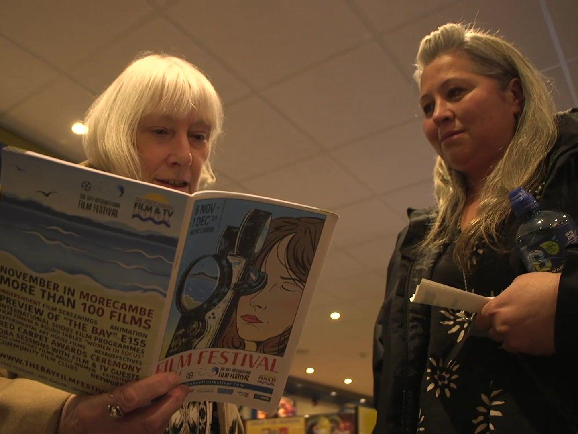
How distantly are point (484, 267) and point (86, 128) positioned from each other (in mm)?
780

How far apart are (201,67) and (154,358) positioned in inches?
78.6

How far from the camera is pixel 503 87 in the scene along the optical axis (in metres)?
1.05

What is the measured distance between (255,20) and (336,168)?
1.24 metres

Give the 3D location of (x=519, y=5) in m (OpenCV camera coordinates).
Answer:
(0.90, -0.82, 2.08)

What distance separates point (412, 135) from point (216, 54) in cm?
116

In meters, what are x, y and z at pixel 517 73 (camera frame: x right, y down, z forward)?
(0.46, -0.29, 1.07)

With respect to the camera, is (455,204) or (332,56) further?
(332,56)

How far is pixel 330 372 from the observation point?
9.05 metres

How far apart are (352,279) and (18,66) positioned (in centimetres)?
340

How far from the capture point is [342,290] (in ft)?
17.2

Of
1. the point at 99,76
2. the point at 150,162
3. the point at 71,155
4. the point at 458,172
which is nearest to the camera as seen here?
the point at 150,162

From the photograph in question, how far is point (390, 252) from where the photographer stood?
441 cm

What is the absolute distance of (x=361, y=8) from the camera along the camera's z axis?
2075 mm

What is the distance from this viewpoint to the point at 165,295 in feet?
1.99

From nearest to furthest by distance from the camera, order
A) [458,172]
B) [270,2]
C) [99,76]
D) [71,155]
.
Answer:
1. [458,172]
2. [270,2]
3. [99,76]
4. [71,155]

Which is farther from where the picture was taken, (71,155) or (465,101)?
(71,155)

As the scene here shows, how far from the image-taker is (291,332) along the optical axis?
0.74 metres

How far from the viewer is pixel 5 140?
2937mm

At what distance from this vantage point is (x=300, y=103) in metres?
2.62

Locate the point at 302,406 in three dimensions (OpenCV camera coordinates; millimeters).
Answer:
(277, 3822, 10660)

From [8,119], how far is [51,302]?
269cm
